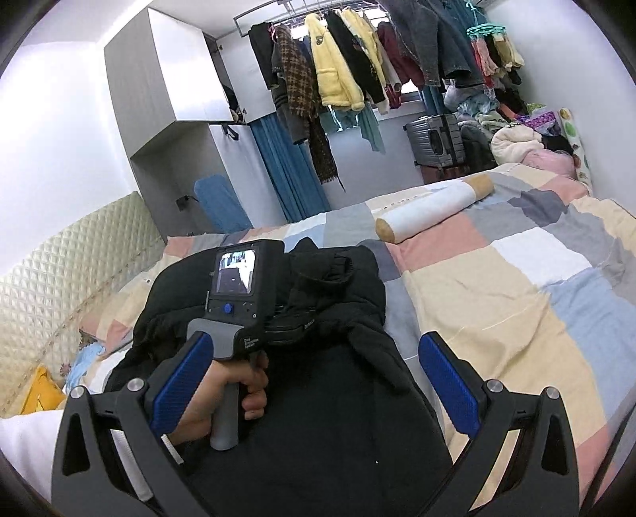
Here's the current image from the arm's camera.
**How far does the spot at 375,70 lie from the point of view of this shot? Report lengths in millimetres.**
Roughly 948mm.

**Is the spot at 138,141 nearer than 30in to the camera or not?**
No.

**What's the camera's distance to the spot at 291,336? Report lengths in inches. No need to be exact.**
Roughly 9in.

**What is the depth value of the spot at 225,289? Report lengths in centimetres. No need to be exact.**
Roughly 23cm.

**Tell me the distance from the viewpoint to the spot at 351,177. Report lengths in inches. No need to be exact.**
Roughly 89in.

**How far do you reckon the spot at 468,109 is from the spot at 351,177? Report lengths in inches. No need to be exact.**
Roughly 51in.

